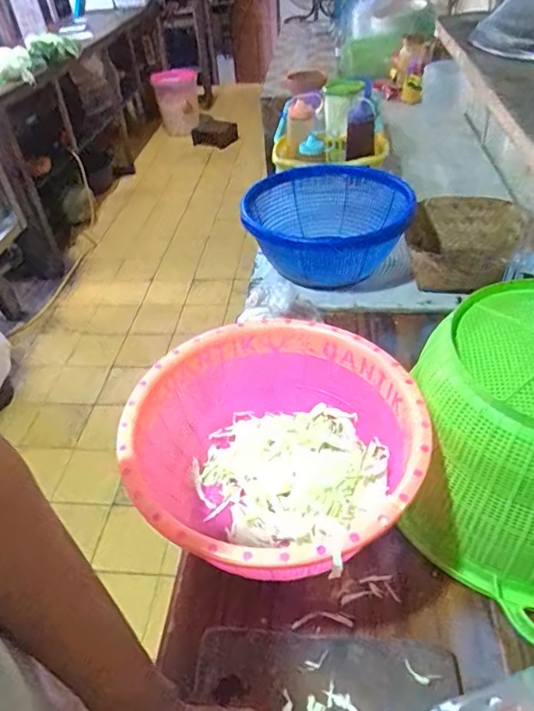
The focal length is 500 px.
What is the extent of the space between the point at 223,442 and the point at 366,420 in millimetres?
192

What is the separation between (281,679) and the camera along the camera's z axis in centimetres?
46.9

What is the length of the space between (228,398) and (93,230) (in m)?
2.101

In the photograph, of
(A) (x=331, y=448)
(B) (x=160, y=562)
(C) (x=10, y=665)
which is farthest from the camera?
(B) (x=160, y=562)

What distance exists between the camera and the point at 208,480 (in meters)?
0.640

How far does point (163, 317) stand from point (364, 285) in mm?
1319

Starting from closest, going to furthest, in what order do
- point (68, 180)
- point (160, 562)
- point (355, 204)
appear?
point (355, 204) → point (160, 562) → point (68, 180)

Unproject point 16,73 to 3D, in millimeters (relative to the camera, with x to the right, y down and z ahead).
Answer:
(-1010, -1139, 2020)

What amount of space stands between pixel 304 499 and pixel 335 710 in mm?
209

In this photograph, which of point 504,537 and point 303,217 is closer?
point 504,537

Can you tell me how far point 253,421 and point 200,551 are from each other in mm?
269

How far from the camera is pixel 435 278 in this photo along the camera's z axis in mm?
846

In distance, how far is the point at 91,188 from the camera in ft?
8.279

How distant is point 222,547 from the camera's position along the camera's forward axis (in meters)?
0.425

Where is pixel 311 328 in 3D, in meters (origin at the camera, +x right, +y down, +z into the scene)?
(0.056, -0.034, 0.628)

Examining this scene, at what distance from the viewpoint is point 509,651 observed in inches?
19.07

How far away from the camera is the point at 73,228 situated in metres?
2.506

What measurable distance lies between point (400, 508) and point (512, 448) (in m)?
0.113

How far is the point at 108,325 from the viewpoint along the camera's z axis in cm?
199.1

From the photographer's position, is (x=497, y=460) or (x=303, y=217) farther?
(x=303, y=217)

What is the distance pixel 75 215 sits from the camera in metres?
2.507

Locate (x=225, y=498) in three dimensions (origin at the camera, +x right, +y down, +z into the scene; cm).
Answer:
(-5.2, 17.7, 62.2)

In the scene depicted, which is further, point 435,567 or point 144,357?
point 144,357
